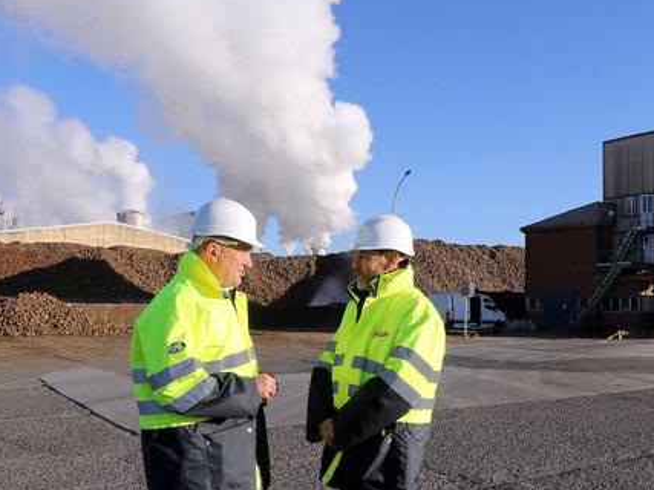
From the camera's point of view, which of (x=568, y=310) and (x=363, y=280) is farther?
(x=568, y=310)

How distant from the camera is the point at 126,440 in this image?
918 cm

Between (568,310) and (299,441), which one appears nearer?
(299,441)

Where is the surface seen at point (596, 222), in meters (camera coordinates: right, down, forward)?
(15.33, -1.27, 46.03)

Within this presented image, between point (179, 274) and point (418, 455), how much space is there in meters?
1.39

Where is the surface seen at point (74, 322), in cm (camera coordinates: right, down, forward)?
(-1062, 325, 3400)

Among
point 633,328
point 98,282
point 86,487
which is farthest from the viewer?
point 98,282

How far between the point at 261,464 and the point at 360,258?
1152mm

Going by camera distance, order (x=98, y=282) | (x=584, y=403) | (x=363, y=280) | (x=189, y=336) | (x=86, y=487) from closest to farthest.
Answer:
(x=189, y=336) → (x=363, y=280) → (x=86, y=487) → (x=584, y=403) → (x=98, y=282)

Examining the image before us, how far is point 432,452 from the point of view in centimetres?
866

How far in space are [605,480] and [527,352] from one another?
60.3 feet

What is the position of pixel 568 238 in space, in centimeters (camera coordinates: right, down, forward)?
(1421, -41, 4754)

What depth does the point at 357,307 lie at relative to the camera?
13.4 feet

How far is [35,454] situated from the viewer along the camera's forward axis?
331 inches

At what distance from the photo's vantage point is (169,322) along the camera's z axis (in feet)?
10.8

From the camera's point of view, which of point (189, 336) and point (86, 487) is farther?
point (86, 487)

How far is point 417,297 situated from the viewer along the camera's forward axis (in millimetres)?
3861

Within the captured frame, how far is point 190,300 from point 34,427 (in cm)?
758

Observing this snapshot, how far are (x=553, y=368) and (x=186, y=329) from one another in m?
17.6

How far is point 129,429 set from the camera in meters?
9.83

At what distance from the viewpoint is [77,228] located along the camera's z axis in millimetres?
64830

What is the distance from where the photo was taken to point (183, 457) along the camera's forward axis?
3.34 m

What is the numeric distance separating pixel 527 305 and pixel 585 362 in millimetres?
28359
